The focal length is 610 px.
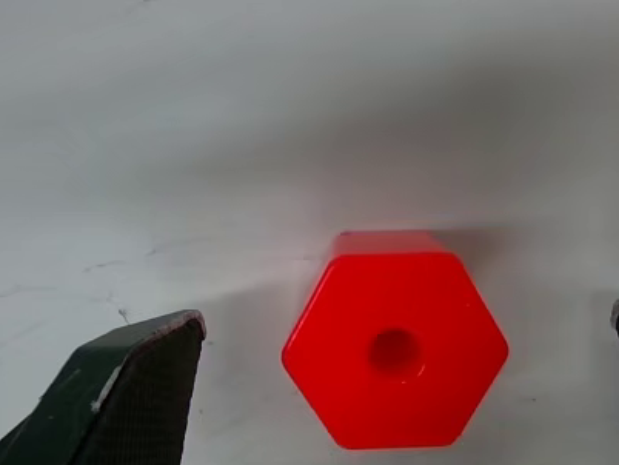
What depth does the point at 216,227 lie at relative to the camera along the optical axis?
0.358 ft

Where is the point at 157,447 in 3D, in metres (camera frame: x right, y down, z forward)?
(-0.021, 0.030, 0.082)

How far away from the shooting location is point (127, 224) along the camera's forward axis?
0.110 meters

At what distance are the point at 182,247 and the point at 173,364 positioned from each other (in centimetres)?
2.6

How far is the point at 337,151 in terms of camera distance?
10.6 cm

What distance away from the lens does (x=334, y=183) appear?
0.107 metres

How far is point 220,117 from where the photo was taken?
0.107 metres

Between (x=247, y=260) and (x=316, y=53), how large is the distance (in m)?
0.038

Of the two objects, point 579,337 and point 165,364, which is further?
point 579,337

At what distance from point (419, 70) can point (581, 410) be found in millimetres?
69

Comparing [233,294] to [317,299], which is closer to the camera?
[317,299]

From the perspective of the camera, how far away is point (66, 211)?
11.0 centimetres

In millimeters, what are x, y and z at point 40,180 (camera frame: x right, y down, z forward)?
(-47, -9, 110)

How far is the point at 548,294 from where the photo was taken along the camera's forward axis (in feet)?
0.350

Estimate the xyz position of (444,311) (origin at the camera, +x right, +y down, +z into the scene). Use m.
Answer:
(0.019, 0.011, 0.085)

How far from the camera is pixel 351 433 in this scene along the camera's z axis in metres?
0.086

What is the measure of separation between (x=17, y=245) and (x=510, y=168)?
0.291 feet

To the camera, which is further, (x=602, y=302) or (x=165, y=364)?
(x=602, y=302)

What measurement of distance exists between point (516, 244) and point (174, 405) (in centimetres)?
6.4

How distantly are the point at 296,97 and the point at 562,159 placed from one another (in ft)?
0.157

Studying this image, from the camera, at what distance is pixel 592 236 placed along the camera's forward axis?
0.105m
